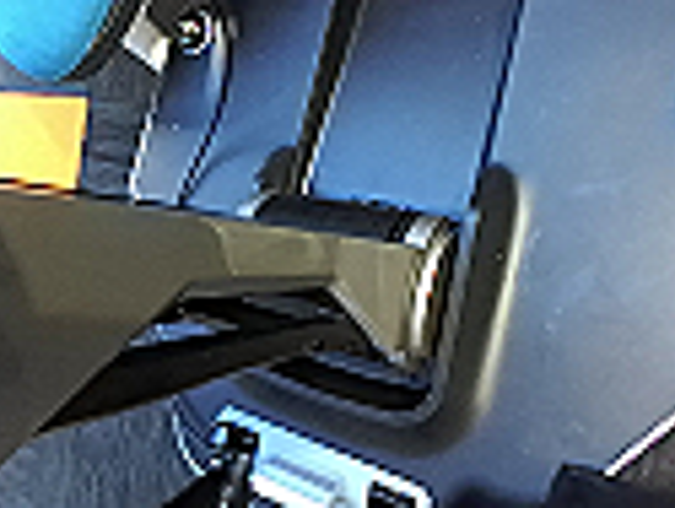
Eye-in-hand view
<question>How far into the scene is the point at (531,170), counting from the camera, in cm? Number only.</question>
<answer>39.5</answer>
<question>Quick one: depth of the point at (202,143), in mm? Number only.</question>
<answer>552</answer>
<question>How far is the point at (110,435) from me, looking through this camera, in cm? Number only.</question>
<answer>101.9</answer>
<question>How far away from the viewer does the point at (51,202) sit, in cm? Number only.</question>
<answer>12.1</answer>
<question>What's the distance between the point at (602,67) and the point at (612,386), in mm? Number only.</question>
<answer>249</answer>
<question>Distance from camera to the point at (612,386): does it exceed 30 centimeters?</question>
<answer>Yes.</answer>
